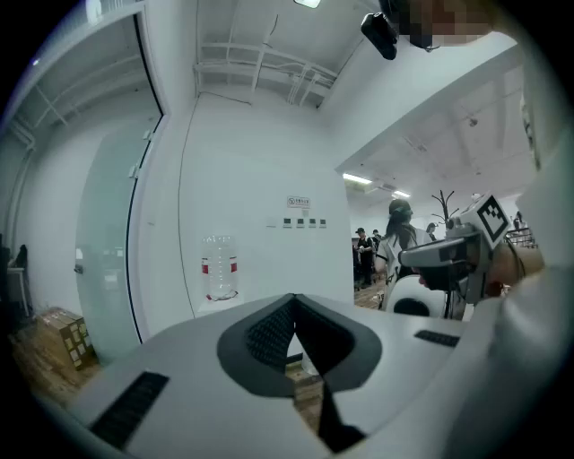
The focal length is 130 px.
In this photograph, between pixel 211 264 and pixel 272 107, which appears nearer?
pixel 211 264

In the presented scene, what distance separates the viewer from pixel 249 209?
1.154 meters

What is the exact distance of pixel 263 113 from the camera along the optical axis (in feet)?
4.393

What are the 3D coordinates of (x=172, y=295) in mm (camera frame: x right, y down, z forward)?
(-927, 532, 825)

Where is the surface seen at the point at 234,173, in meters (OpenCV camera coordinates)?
(-0.492, -0.511, 1.140)

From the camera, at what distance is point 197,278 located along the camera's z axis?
0.927 metres

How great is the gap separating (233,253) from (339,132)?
72.41 inches

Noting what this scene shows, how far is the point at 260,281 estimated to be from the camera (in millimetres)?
1108

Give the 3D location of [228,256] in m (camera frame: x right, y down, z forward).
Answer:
(-0.395, 0.182, 0.838)

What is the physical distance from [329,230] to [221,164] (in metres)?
1.269

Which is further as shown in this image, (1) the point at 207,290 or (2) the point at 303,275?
(2) the point at 303,275

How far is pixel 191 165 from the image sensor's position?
1.004 meters

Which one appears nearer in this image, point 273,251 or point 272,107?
point 273,251

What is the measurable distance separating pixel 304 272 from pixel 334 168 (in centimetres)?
131.3

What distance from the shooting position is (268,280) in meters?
1.133

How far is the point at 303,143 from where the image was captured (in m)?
1.467

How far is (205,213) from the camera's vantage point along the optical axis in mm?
1015

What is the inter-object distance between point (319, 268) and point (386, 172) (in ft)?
14.681

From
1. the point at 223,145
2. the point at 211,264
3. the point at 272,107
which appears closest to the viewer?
the point at 211,264

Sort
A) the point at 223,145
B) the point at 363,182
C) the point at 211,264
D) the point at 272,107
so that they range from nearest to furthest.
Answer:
the point at 211,264 → the point at 223,145 → the point at 272,107 → the point at 363,182

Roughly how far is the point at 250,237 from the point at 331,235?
839 mm

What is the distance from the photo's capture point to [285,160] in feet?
4.418

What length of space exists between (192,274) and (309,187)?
4.493ft
